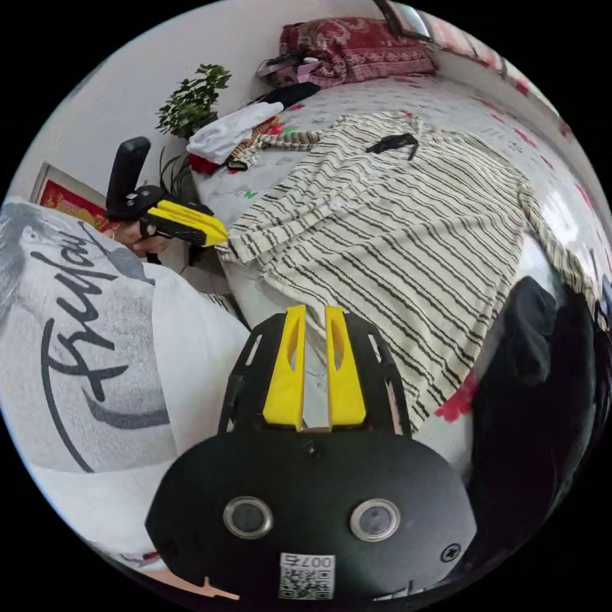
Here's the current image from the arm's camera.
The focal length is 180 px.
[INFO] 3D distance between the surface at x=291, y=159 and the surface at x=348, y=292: 45.7 cm.
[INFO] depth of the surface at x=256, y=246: 35.0 cm.
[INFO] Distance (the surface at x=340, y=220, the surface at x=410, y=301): 19.6 cm.
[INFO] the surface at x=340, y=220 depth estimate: 31.6 cm.
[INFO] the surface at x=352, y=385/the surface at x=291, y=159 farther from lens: The surface at x=291, y=159.
